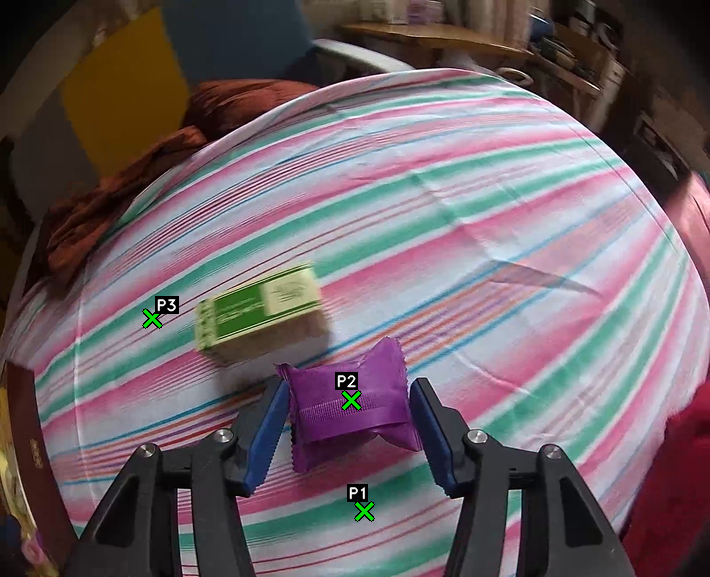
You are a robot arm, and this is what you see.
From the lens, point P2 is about 0.106 m away.
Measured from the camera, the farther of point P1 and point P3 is point P3.
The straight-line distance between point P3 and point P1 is 0.196 m.
